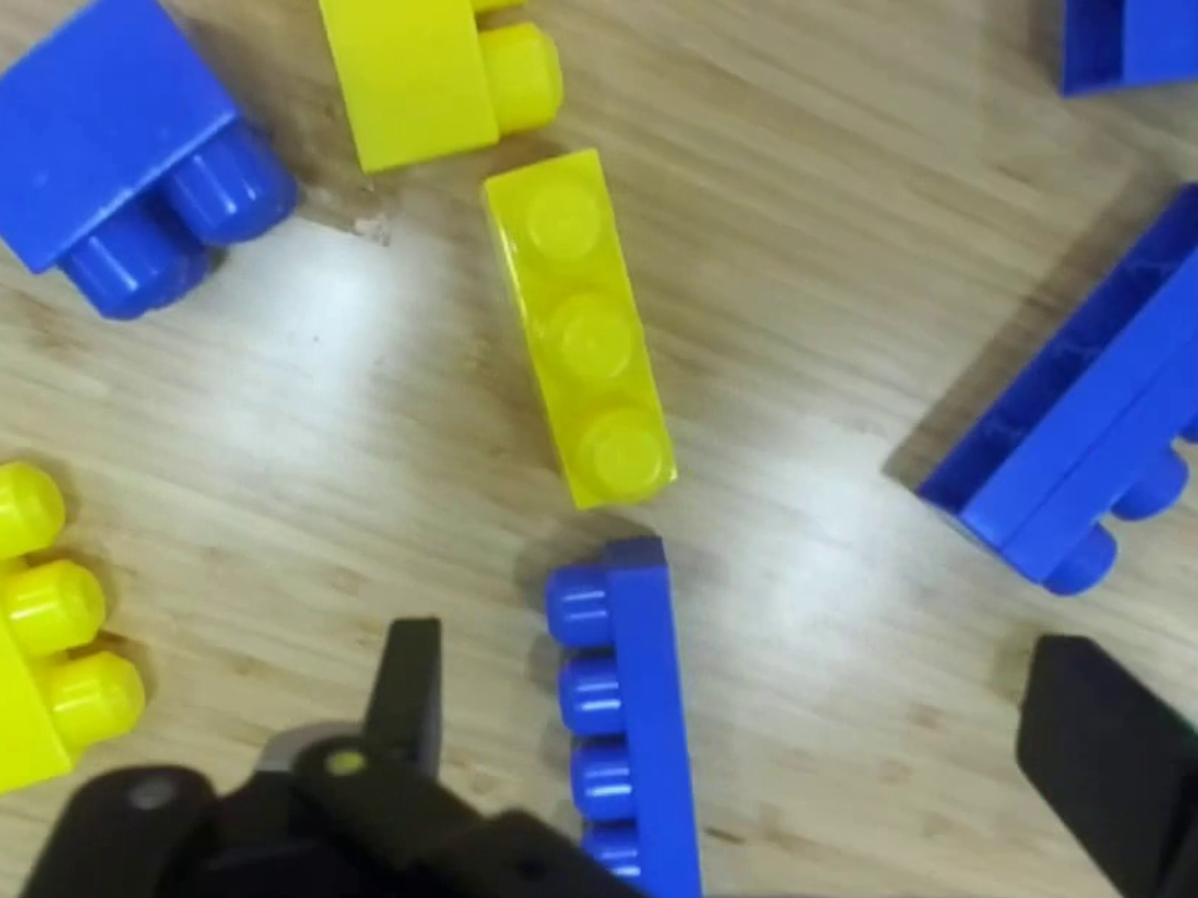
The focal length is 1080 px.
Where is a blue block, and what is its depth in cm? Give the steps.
Position in the image: (118, 174)
Edge pixels: (14, 249), (219, 85)
Apparent size = √((219 - 14)² + (249 - 85)²) = 263 px
Actual size ≈ 6.2 cm
Depth = focal length × actual size / apparent size = 1080 × 6.2 / 263 = 25.5 cm
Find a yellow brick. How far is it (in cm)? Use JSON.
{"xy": [452, 85], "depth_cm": 27.2}
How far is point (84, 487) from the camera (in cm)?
33.2
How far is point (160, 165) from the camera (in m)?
0.25
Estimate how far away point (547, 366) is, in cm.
29.2
